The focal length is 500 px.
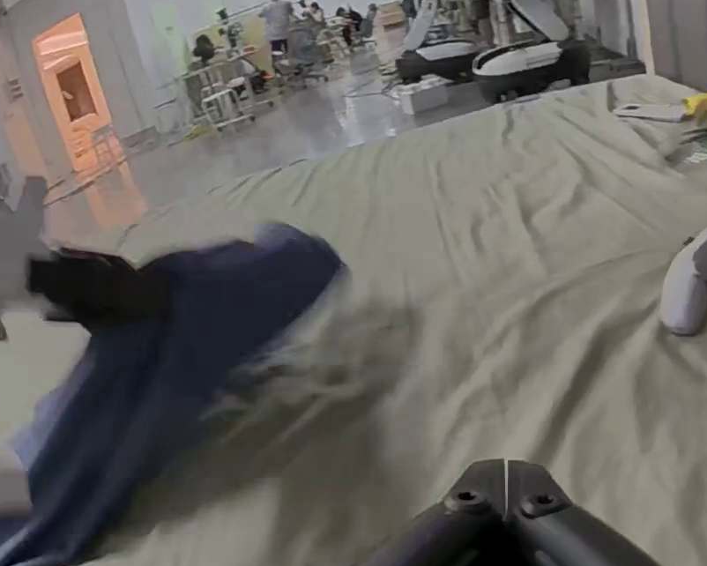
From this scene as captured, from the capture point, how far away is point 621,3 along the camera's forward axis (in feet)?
9.552

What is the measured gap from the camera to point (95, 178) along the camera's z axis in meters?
6.061

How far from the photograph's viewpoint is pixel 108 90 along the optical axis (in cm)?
657.7

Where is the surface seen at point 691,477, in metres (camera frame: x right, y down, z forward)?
(0.204, 0.130, 0.251)

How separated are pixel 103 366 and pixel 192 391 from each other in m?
0.075

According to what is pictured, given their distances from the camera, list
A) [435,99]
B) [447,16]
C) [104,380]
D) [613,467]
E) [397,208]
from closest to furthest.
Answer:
[613,467] < [104,380] < [397,208] < [435,99] < [447,16]

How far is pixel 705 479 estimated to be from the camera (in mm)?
245

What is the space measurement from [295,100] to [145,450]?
5.770 m

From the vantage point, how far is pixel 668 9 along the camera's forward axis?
32.34 inches

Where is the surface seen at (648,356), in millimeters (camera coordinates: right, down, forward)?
(231, 63, 348)

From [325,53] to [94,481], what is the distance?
22.700ft

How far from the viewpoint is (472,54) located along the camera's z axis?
12.286ft

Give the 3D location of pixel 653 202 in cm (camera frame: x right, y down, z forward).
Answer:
(36.4, -9.9, 53.0)

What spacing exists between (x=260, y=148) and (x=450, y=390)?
159.51 inches

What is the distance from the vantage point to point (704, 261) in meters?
0.373

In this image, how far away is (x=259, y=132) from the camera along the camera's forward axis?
15.731ft

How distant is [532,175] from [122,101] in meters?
7.429

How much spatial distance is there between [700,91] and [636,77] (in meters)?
0.237

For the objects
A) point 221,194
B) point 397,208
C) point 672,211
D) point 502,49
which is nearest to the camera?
point 672,211

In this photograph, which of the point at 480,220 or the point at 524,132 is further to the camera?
the point at 524,132

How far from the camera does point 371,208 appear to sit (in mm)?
797

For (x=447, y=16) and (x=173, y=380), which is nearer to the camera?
(x=173, y=380)

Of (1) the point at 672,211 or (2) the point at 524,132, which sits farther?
(2) the point at 524,132
